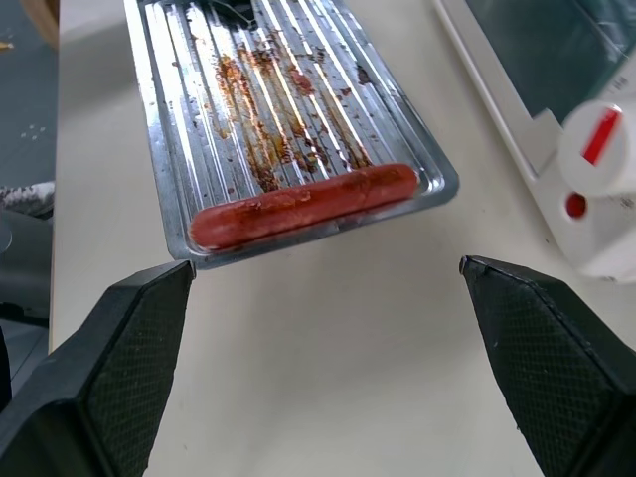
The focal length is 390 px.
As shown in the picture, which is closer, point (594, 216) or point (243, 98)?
point (594, 216)

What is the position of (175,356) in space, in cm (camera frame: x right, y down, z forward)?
(-3.0, 2.6, 8.6)

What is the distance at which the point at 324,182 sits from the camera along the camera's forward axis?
7.80 inches

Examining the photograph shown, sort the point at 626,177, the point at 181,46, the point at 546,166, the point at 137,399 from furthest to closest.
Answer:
the point at 181,46
the point at 546,166
the point at 626,177
the point at 137,399

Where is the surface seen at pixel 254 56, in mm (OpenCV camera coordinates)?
(-42, -133, 285)

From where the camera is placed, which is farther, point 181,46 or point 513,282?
point 181,46

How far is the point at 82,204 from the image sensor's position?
22.9cm

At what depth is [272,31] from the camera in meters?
0.301

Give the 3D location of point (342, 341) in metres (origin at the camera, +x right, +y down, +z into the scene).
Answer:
(0.014, 0.050, 0.190)

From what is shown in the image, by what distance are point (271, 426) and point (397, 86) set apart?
0.747 ft

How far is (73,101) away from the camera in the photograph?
10.51 inches

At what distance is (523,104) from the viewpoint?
217 mm

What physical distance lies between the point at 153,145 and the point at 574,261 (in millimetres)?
248

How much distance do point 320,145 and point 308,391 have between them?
14.3 cm

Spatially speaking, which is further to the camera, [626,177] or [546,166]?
[546,166]

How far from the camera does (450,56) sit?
0.304 metres

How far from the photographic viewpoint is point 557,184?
0.195 metres

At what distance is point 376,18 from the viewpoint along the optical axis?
33.3 cm

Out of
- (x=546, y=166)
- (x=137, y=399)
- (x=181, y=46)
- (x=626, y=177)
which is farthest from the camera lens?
(x=181, y=46)

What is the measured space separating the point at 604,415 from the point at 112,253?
22.0 cm

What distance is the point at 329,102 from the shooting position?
0.262m

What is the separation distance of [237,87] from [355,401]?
212 mm

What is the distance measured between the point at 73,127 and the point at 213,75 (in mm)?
99
